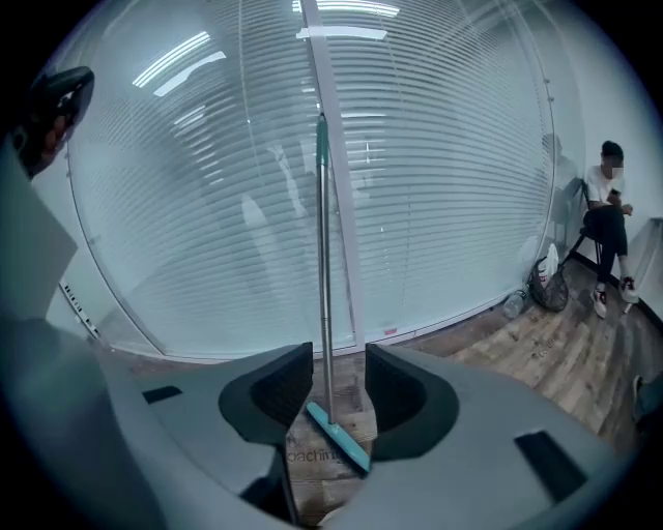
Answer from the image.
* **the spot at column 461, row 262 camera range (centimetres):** 41.4
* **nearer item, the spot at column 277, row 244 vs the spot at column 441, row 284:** spot at column 277, row 244
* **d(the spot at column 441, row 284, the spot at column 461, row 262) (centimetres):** 9.4
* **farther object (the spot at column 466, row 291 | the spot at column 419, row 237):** spot at column 466, row 291
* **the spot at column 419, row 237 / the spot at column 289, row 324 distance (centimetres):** 44.9
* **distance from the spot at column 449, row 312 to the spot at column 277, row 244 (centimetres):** 63.6
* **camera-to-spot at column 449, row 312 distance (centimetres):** 50.7
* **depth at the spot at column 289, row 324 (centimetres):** 46.5
